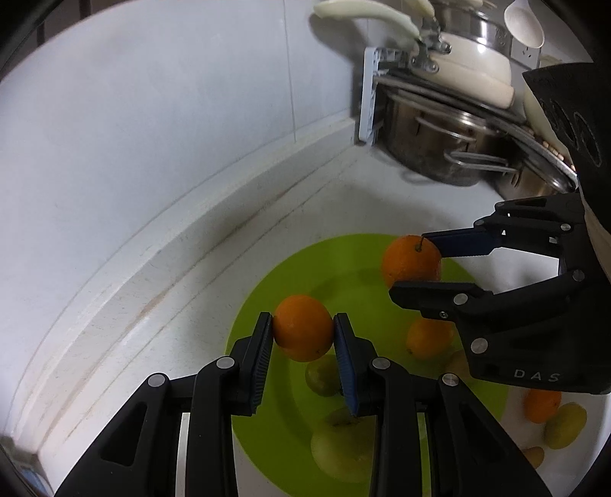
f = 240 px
**Question:** Would you say point (364, 217) or point (383, 368) is farther from the camera? Answer in a sentence.
**Answer:** For point (364, 217) versus point (383, 368), the deeper object is point (364, 217).

**Question:** What's the distance from my viewpoint to the rack near (369, 99) (meters)? Answer in a sentence.
**Answer:** The distance between the lens and the rack near (369, 99) is 0.265 m.

**Question:** depth of the small green fruit near (323, 375)
(Unit: meters) Answer in a sentence.
**Answer:** The small green fruit near (323, 375) sits 0.127 m from the camera.

**Question:** How much distance separates the camera from the green plate near (275, 432) (meters)? Answer in a sentence.
**Answer:** Relative to the camera, the green plate near (275, 432) sits at a depth of 0.117 m.

**Question:** What's the depth to the smooth orange near (304, 333) (meters)? Answer in a sentence.
**Answer:** The smooth orange near (304, 333) has a depth from the camera of 0.104 m.

**Question:** what is distance of the larger pale green fruit near (344, 444) to the camera
(Unit: meters) Answer in a sentence.
**Answer:** In this image, the depth of the larger pale green fruit near (344, 444) is roughly 0.086 m.

